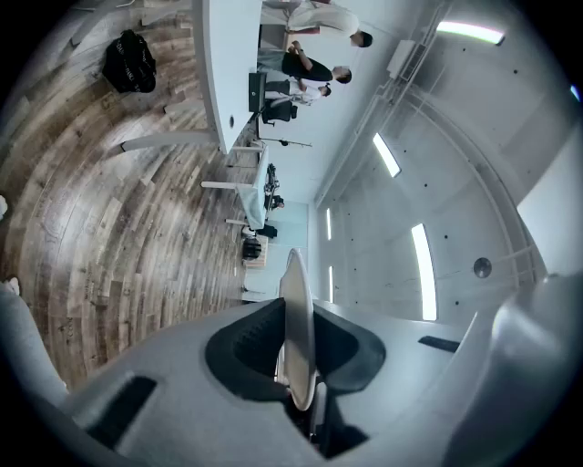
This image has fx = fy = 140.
Find the distance between the spot at (200, 248) and the camera. I need it in feet.

5.3 ft

camera to the spot at (281, 168) distance pls
I need it in feet.

14.9 ft

The spot at (413, 210) and the spot at (391, 140): which one is nearer to the camera?

The spot at (413, 210)

From the camera's viewpoint, is the spot at (207, 304) closer in than the spot at (209, 146)? Write 1 for yes and 0 for no.

0

Checking: how far is the spot at (276, 153) from my camera right now? I need it in feet.

13.1 ft

From the spot at (391, 140), how far is the spot at (207, 304)? I need it in feet.

17.0 ft

